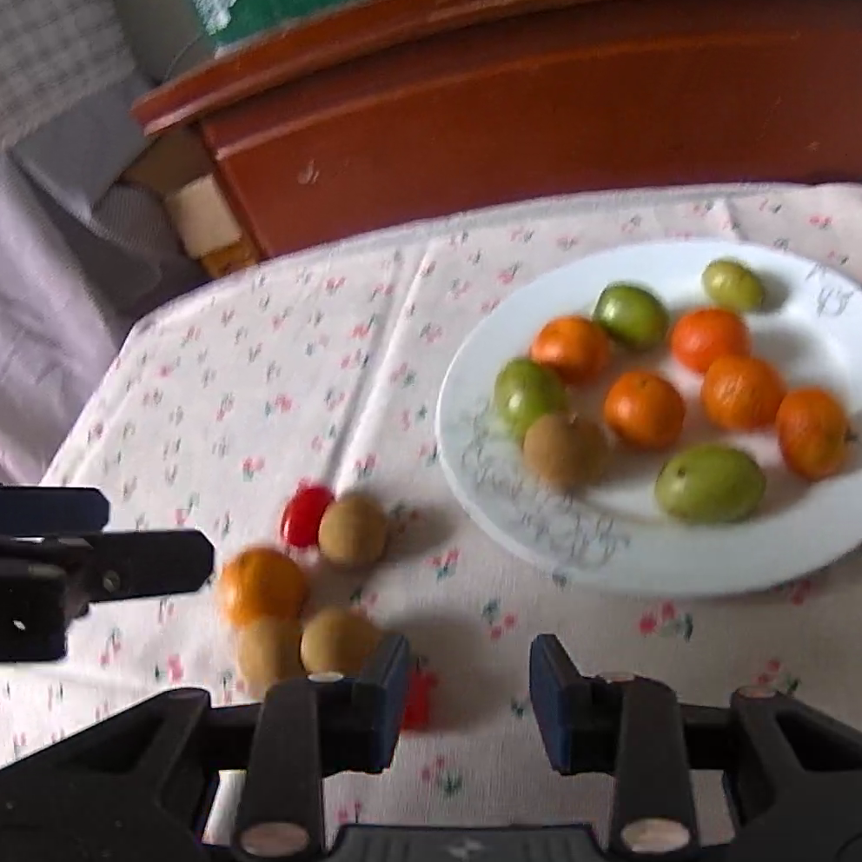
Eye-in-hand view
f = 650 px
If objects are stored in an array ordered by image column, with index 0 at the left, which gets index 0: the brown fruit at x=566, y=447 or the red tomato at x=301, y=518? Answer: the red tomato
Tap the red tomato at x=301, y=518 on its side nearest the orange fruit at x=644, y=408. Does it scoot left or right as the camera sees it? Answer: left
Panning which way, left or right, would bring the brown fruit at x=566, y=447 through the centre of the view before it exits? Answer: right
